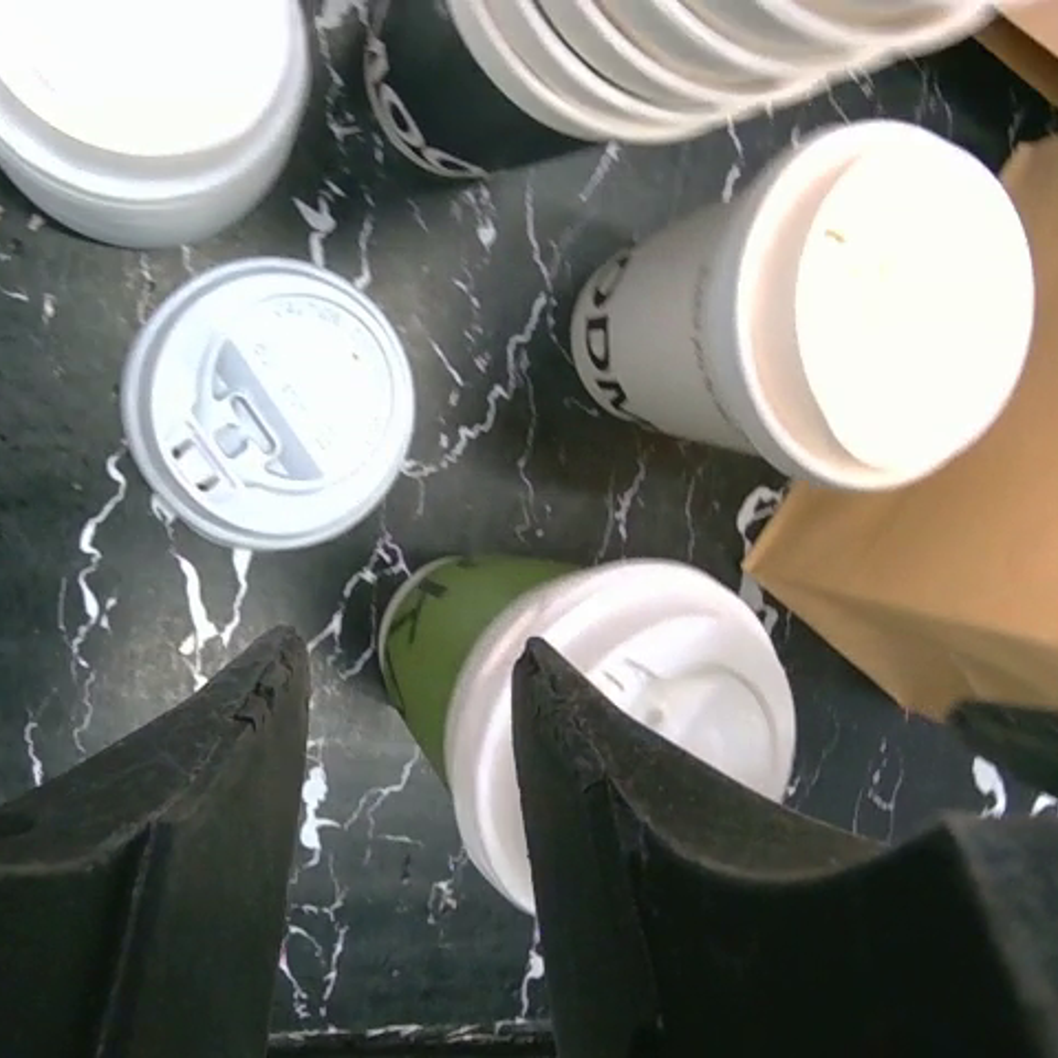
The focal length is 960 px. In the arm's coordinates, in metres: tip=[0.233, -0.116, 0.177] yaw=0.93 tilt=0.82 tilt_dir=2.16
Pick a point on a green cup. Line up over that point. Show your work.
Green cup: at (461, 589)
Spot straight below the gripper: (250, 541)
Error right in the image ≈ 0.055 m
Error up in the image ≈ -0.012 m
Image right, in the arm's axes = (cos(yaw), sin(yaw)) = (cos(0.93), sin(0.93)) = (0.598, 0.802)
Image up, in the arm's axes = (-sin(yaw), cos(yaw)) = (-0.802, 0.598)
Move = error right × image right + error up × image up = 0.055 × (0.598, 0.802) + (-0.012) × (-0.802, 0.598) = (0.043, 0.037) m
Goal = tip + move = (0.233, -0.116) + (0.043, 0.037) = (0.276, -0.079) m
Distance to move = √(0.043² + 0.037²) = 0.057 m
Lined up already (within 0.02 m)? 0.057 ≥ 0.02, so no
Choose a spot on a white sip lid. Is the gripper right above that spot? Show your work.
White sip lid: at (144, 76)
Spot straight below the gripper: (250, 541)
Error right in the image ≈ -0.029 m
Error up in the image ≈ 0.116 m
Image right, in the arm's axes = (cos(yaw), sin(yaw)) = (cos(0.93), sin(0.93)) = (0.598, 0.802)
Image up, in the arm's axes = (-sin(yaw), cos(yaw)) = (-0.802, 0.598)
Move = error right × image right + error up × image up = -0.029 × (0.598, 0.802) + 0.116 × (-0.802, 0.598) = (-0.110, 0.046) m
Goal = tip + move = (0.233, -0.116) + (-0.110, 0.046) = (0.123, -0.070) m
Distance to move = √((-0.110)² + 0.046²) = 0.119 m
Lined up (within 0.02 m)? 0.119 ≥ 0.02, so no
